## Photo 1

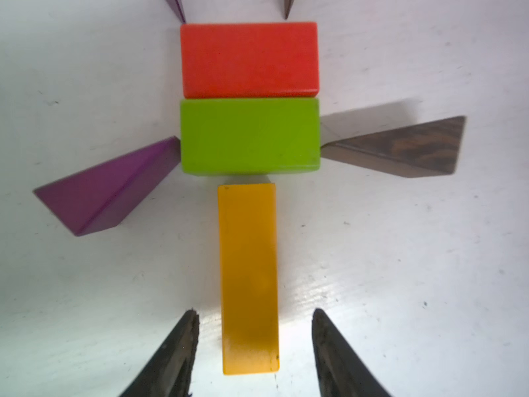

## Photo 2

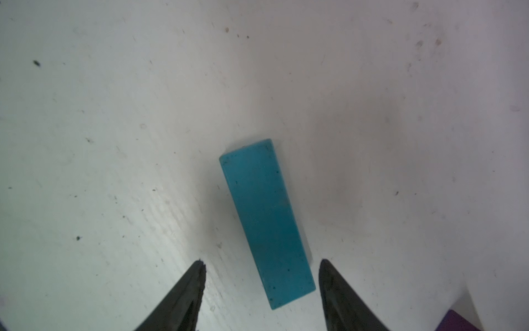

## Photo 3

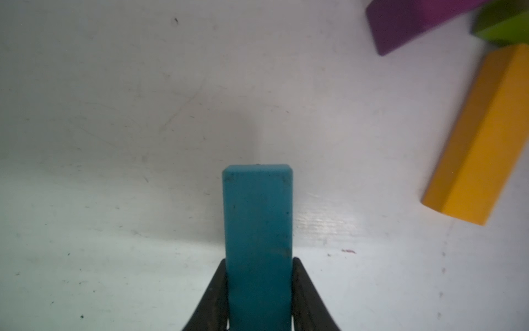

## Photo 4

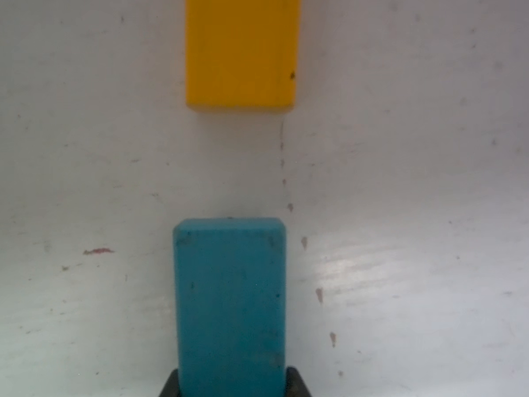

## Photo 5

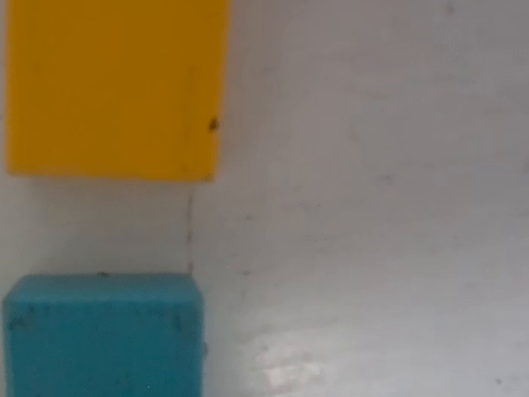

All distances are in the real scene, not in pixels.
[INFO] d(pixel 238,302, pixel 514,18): 5.6 cm
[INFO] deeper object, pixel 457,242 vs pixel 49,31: pixel 457,242
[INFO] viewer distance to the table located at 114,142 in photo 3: 11.1 cm
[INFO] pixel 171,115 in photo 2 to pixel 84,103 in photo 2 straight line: 4.0 cm
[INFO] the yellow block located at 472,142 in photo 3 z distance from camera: 10.2 cm
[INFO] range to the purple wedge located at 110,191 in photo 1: 9.3 cm
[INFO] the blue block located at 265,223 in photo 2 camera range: 10.5 cm
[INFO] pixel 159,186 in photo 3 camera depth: 11.6 cm
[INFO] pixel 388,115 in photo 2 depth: 12.3 cm
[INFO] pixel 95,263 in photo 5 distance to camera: 8.0 cm
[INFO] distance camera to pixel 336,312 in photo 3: 13.3 cm
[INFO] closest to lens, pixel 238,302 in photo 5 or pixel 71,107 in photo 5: pixel 71,107 in photo 5
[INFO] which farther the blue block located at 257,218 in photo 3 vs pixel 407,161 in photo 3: pixel 407,161 in photo 3
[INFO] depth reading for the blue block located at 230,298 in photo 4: 7.5 cm
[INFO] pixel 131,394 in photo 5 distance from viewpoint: 6.9 cm
